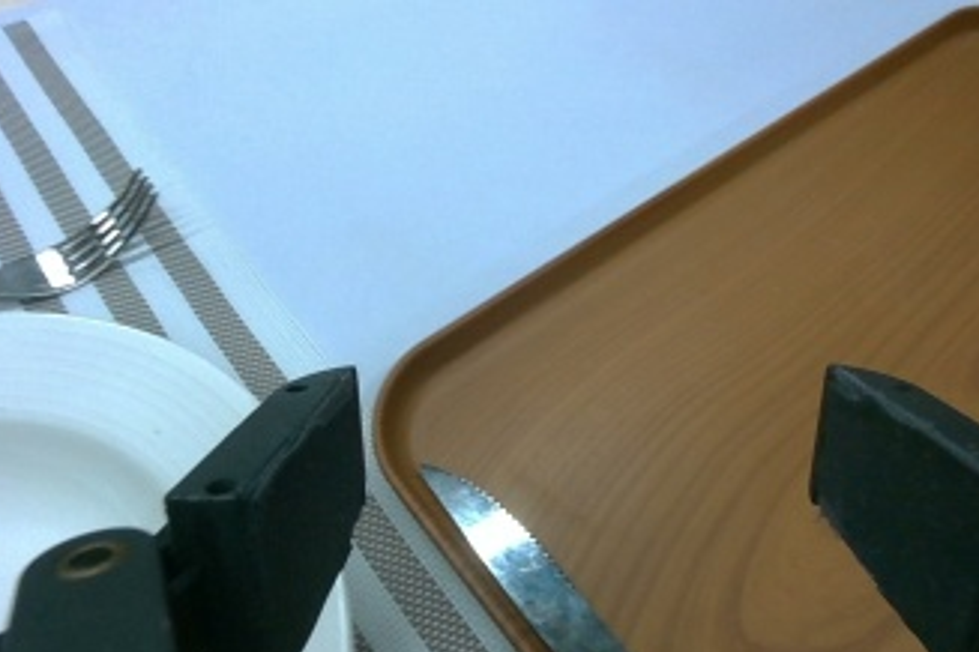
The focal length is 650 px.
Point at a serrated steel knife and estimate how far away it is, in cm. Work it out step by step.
Position in the image: (540, 596)
Edge pixels: (525, 612), (567, 579)
Apparent span = √((567 − 525)² + (612 − 579)²) = 53 px
Physical span ≈ 1.4 cm
Distance from the camera = focal length × physical span / apparent span = 650 × 1.4 / 53 = 17.2 cm
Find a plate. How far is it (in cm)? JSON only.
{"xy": [40, 450], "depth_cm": 16.8}
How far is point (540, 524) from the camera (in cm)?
17.9
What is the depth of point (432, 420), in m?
0.196
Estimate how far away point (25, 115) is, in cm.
27.7
